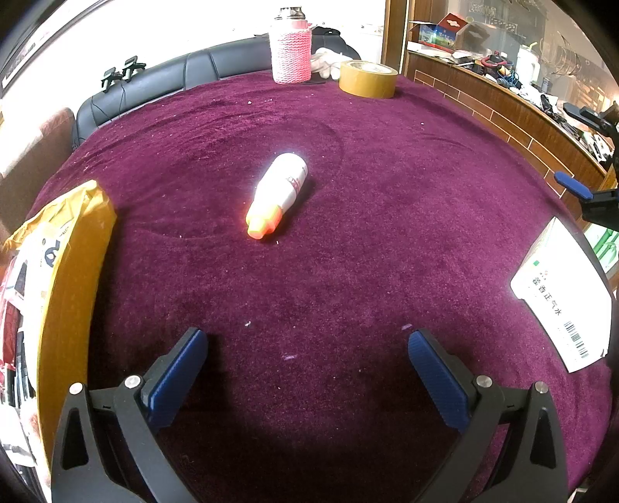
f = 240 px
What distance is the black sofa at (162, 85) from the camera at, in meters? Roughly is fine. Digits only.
0.85

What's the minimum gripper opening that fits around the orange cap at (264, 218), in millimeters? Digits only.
19

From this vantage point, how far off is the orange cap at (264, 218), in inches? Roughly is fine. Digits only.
5

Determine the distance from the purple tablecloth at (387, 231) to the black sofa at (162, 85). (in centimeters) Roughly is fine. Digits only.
145

